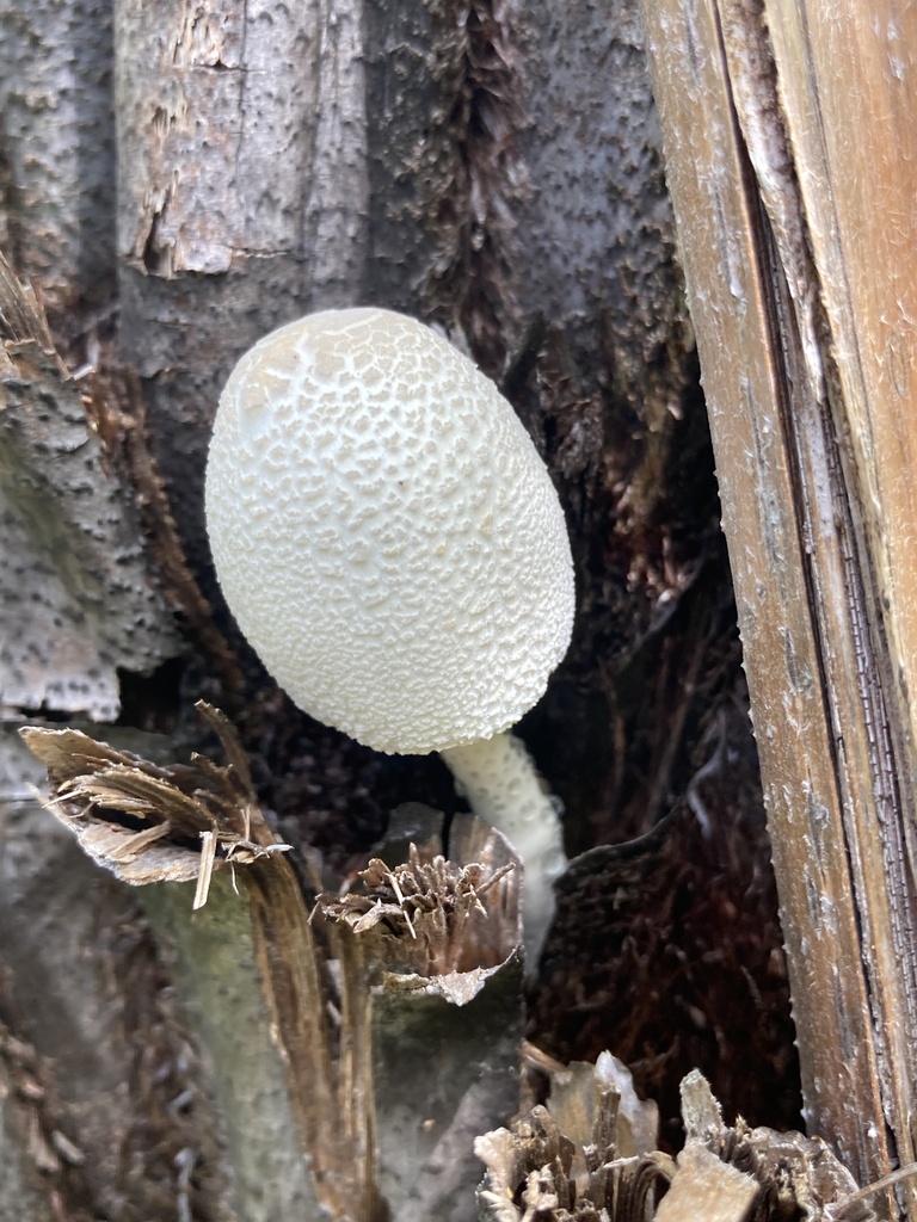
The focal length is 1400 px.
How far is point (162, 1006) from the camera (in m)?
0.132
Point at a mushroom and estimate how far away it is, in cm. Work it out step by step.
Location: (397, 557)
Edges: (294, 322), (543, 938)
Apparent size = √((543 - 294)² + (938 - 322)²) = 664 px
True size ≈ 5.8 cm
Depth = focal length · true size / apparent size = 1400 · 5.8 / 664 = 12.2 cm
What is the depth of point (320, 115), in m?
0.138
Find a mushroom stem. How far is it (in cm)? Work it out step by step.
Location: (516, 819)
Edges: (487, 739), (536, 963)
Apparent size = √((536 - 487)² + (963 - 739)²) = 229 px
True size ≈ 2.4 cm
Depth = focal length · true size / apparent size = 1400 · 2.4 / 229 = 14.7 cm
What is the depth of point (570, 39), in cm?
13.3
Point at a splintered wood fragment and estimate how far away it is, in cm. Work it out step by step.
Location: (155, 803)
Edges: (26, 745), (288, 847)
Apparent size = √((288 - 26)² + (847 - 745)²) = 281 px
True size ≈ 2.4 cm
Depth = focal length · true size / apparent size = 1400 · 2.4 / 281 = 12.0 cm
